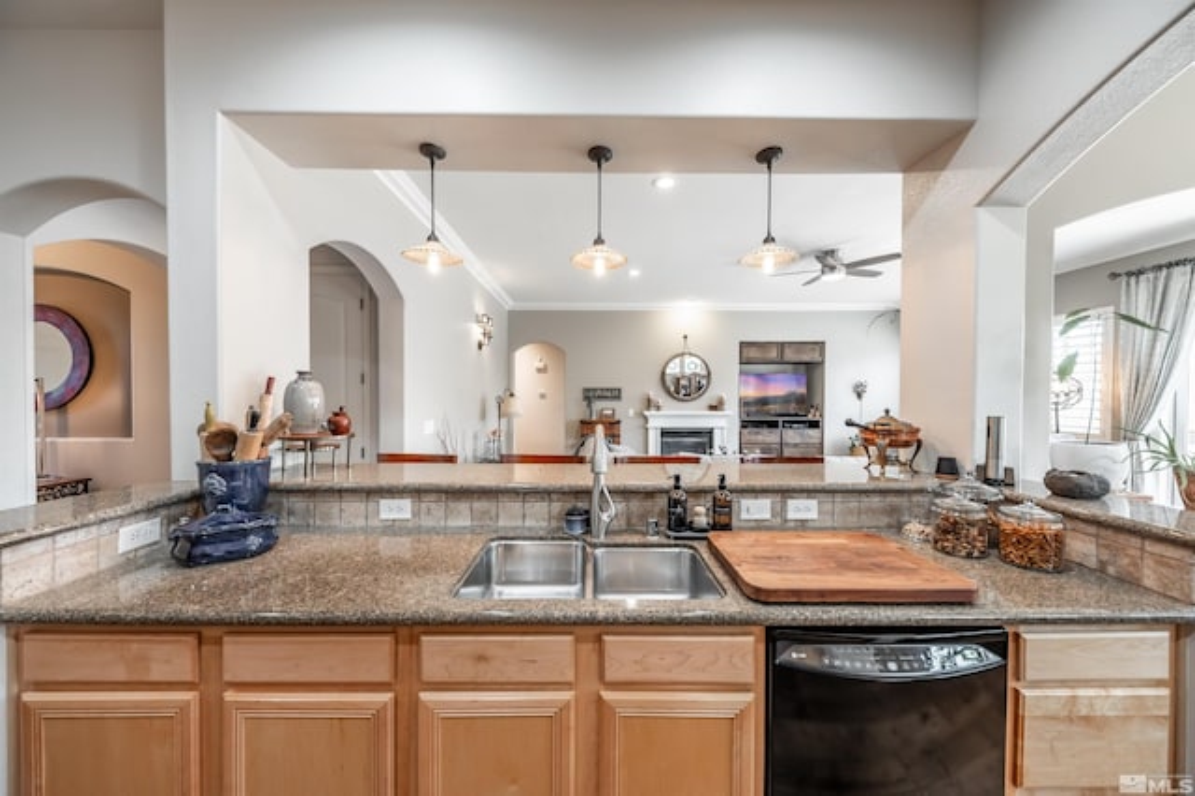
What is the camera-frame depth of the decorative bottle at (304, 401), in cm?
189.8
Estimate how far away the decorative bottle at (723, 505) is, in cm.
174.0
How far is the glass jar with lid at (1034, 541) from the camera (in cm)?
143.2
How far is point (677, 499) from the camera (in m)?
1.742
